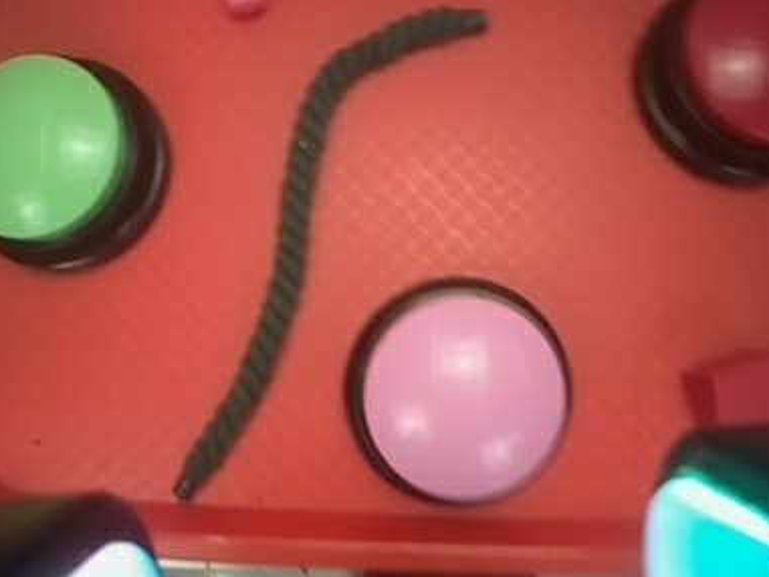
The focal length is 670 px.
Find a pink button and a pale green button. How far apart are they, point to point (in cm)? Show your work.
Pink button: at (461, 390), depth ≈ 23.2 cm
Pale green button: at (41, 152), depth ≈ 23.9 cm
Difference across the image ≈ 17.6 cm
Depth difference = 23.9 − 23.2 = 0.7 cm
Distance = √(difference across the image² + depth difference²) = √(17.6² + 0.7²) = 17.6 cm
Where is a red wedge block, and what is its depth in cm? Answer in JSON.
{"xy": [735, 386], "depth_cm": 25.0}
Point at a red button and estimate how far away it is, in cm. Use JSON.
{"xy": [763, 67], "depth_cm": 24.5}
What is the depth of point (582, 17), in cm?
28.1
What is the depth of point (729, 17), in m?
0.247
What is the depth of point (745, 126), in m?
0.248
